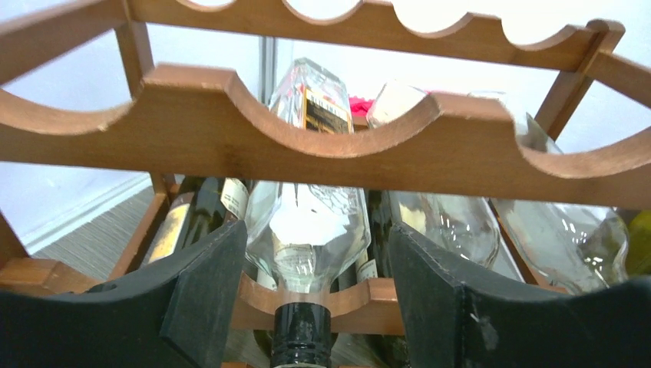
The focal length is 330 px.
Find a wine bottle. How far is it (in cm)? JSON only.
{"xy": [307, 207], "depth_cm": 19.6}
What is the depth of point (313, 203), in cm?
19.9
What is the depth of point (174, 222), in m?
0.30
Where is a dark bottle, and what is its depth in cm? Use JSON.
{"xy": [192, 215], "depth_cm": 30.4}
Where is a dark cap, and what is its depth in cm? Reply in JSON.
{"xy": [299, 345], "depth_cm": 15.1}
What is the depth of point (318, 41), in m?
0.29
